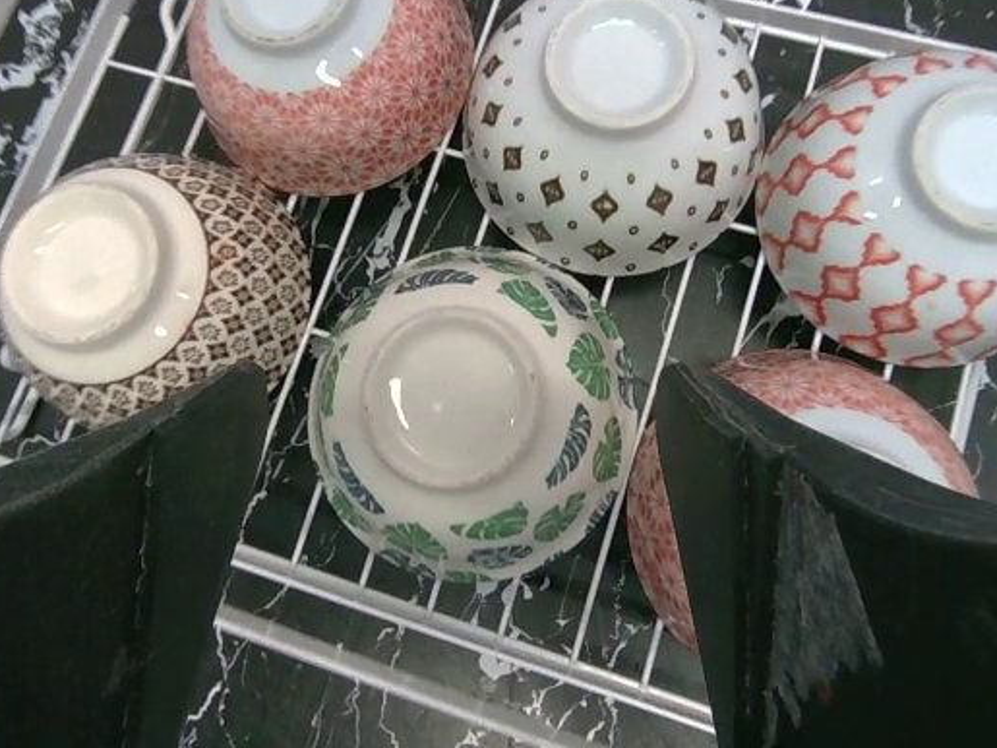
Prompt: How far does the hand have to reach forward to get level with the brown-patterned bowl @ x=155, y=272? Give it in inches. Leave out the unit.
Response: 3.0

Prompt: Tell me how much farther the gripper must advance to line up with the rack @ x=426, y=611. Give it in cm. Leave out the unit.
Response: 1.5

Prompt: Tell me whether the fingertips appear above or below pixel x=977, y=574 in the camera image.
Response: Above

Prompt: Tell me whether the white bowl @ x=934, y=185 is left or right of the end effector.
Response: right

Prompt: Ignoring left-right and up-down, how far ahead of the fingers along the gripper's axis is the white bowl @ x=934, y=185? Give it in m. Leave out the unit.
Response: 0.085

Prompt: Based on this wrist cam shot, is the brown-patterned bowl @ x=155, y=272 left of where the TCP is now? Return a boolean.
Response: True

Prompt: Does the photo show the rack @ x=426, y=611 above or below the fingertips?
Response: Below

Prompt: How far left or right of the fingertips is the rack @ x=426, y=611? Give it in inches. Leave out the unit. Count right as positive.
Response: -0.9

